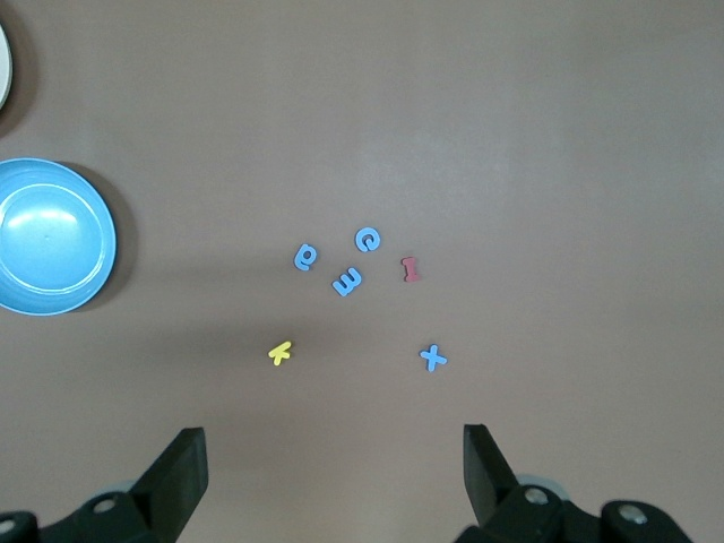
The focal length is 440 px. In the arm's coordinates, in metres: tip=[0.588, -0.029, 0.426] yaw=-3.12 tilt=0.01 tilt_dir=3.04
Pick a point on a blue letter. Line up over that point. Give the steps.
Blue letter: pixel (345, 285)
Spot straight below the gripper: (349, 281)
Offset right in the image ~ -0.006 m
Offset up in the image ~ -0.006 m
Image right, in the arm's axes = (cos(yaw), sin(yaw)) = (cos(-3.12), sin(-3.12)) = (-1.000, -0.022)
Image up, in the arm's axes = (-sin(yaw), cos(yaw)) = (0.022, -1.000)
Move = offset right * image right + offset up * image up = -0.006 * (-1.000, -0.022) + (-0.006) * (0.022, -1.000) = (0.006, 0.006) m
Goal = tip + move = (0.588, -0.029) + (0.006, 0.006) = (0.594, -0.023) m
Distance to move = sqrt(0.006**2 + 0.006**2) = 0.008 m
Lined up before the move (within 0.02 m)? 0.008 < 0.02, so yes
